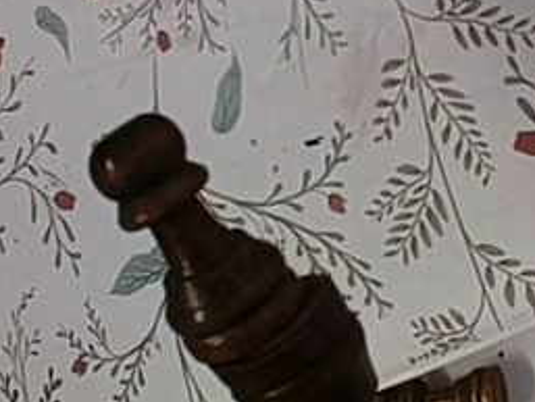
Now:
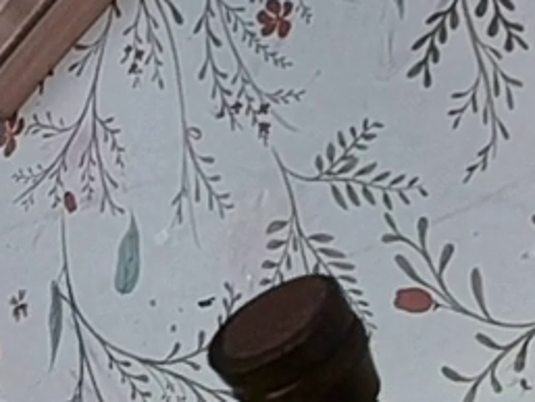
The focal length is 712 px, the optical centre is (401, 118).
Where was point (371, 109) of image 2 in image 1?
out of view
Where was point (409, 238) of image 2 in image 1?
[531, 81]
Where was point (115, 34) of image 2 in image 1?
out of view
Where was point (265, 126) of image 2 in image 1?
out of view
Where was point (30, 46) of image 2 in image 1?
out of view
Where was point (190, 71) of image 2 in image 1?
out of view
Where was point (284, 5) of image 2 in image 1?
out of view
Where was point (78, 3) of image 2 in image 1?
out of view
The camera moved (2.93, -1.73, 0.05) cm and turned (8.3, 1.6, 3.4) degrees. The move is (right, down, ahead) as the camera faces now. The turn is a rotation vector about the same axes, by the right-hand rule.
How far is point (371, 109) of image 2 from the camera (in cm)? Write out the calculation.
Match in image 1: out of view, so can't triangulate
Estimated depth ≈ 21.2 cm
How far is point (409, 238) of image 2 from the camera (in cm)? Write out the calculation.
Match in image 1: (531, 81)
Lens distortion: small
Corrected for the turn = (531, 81) rotated by (-8.3, -1.6, -3.4) degrees = (511, 177)
Shift in x = 511 − 409 = 102 px
Pixels from centre = 511 − 401 = 110 px
Depth = (focal length × move right − pixels from centre × move ahead) ÷ shift = (712 × 2.93 − 110 × 0.05) ÷ 102 = (2086.16 − 5.5) ÷ 102 = 2080.66 ÷ 102 = 20.4 cm
